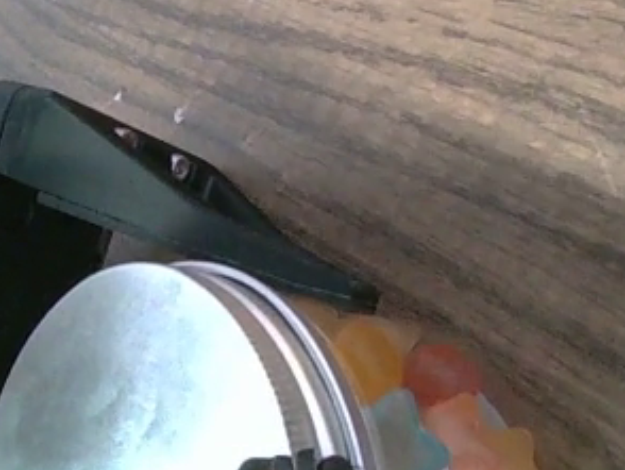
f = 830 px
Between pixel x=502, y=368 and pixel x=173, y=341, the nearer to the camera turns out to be pixel x=173, y=341.
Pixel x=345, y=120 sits 19.6 cm from the camera.
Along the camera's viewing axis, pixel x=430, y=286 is 17.2 cm out.
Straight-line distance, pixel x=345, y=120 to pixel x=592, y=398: 8.5 cm.
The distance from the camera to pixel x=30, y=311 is 18.6 cm.
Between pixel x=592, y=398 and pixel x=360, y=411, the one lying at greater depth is pixel x=592, y=398.
